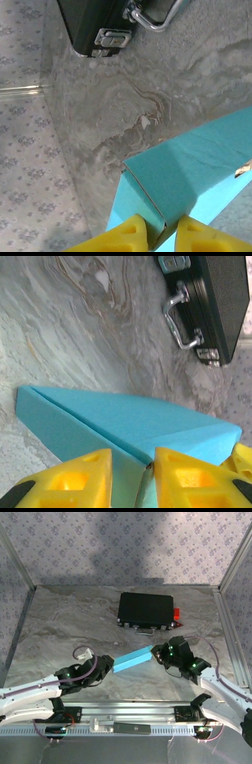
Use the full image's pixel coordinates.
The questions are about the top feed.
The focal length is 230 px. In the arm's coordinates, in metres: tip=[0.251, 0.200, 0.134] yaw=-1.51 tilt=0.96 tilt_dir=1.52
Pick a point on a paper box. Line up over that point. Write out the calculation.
Paper box: at (206, 160)
Going straight down, the gripper lands at: (206, 207)
Gap right in the image ≈ -0.003 m
Gap up in the image ≈ 0.022 m
Image right, in the arm's axes = (cos(yaw), sin(yaw)) = (cos(-1.51), sin(-1.51)) = (0.061, -0.998)
Image up, in the arm's axes = (-sin(yaw), cos(yaw)) = (0.998, 0.061)
Move = gap right * image right + gap up * image up = -0.003 * (0.061, -0.998) + 0.022 * (0.998, 0.061) = (0.022, 0.004) m
New position = tip + move = (0.251, 0.200) + (0.022, 0.004) = (0.273, 0.204) m
Distance to move = sqrt(0.022^2 + 0.004^2) = 0.022 m
Lined up to begin with (within 0.02 m)? 0.022 >= 0.02, so no
